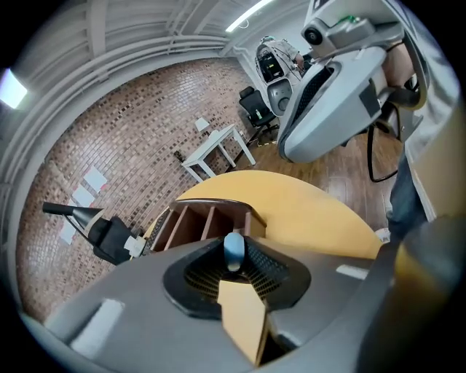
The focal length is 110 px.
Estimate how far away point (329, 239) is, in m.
0.113
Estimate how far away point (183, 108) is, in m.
1.557
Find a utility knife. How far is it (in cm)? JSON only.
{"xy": [233, 248], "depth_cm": 9.7}
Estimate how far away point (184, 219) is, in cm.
16.5
